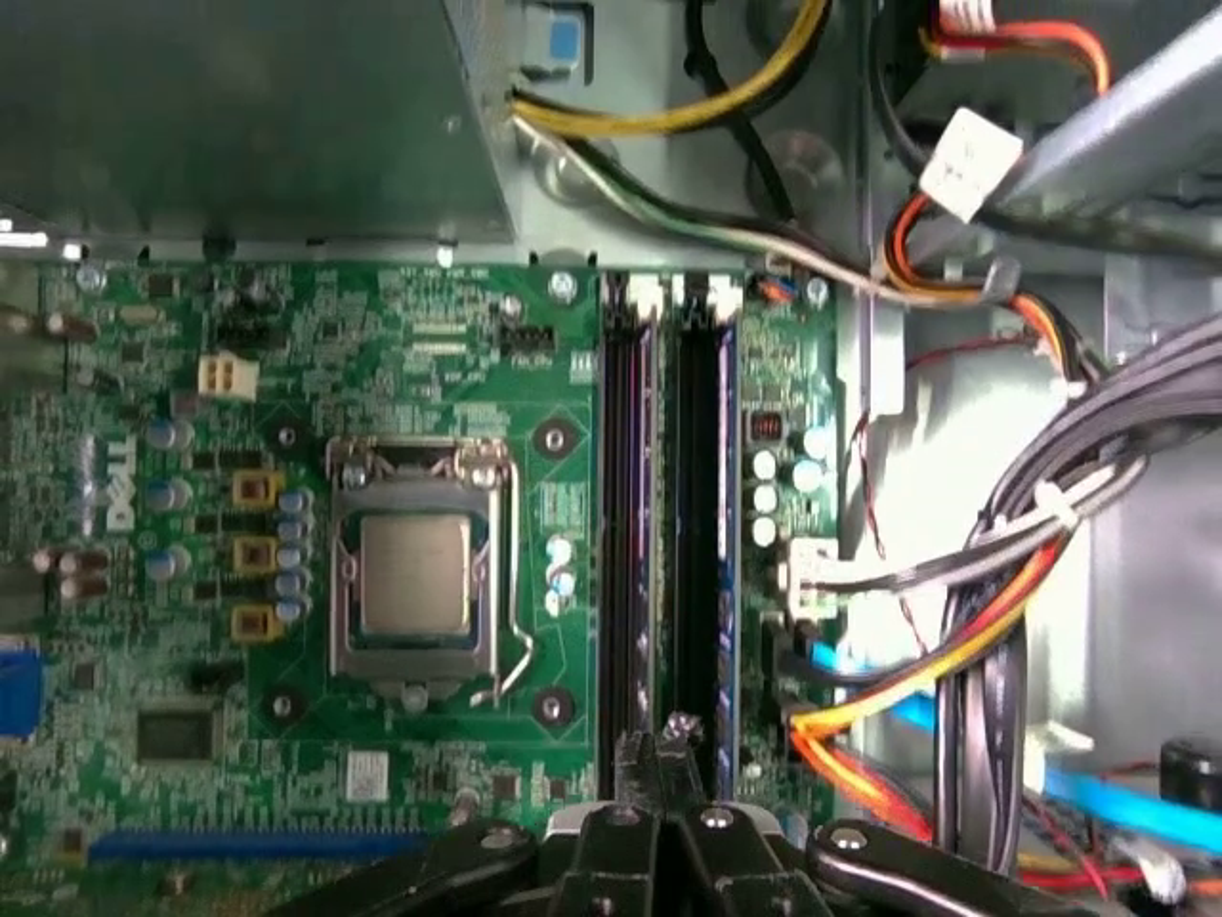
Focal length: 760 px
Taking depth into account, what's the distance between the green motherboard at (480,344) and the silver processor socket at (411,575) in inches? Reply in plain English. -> Straight-line distance, the green motherboard to the silver processor socket: 2.6 in.
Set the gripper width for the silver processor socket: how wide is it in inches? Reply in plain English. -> Edge to edge, the silver processor socket spans 1.2 in.
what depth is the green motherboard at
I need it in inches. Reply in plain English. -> The green motherboard sits 8.4 in from the camera.
